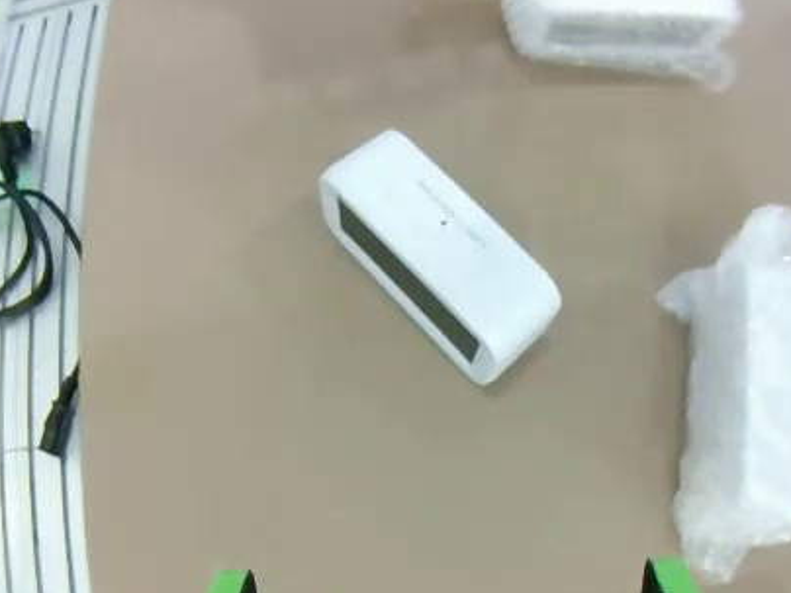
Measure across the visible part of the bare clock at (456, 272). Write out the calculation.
Actual size: about 13.5 cm
Opposite edges: (345, 156), (527, 347)
Size in pixels = sqrt((527 - 345)^2 + (347 - 156)^2) = 264 px
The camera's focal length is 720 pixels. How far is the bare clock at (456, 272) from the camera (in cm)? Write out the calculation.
Distance from the camera = focal length * actual size / size in pixels = 720 * 13.5 / 264 = 36.8 cm
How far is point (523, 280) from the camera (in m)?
0.34
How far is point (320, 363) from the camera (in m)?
0.40
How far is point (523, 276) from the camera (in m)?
0.34
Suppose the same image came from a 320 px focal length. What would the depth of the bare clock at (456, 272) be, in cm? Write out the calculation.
Distance from the camera = focal length * actual size / size in pixels = 320 * 13.5 / 264 = 16.4 cm
